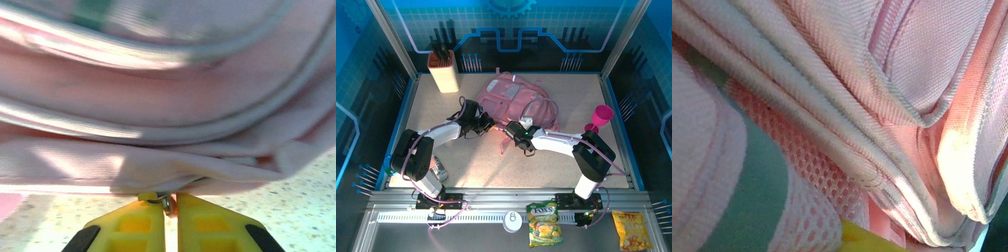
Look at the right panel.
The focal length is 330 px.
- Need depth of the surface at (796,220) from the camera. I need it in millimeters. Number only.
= 56
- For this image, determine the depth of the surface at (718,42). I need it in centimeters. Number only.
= 6.4
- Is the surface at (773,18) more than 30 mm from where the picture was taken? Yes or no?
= Yes.
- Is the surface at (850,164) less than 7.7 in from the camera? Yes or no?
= Yes.
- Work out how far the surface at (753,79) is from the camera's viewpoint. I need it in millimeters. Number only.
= 71
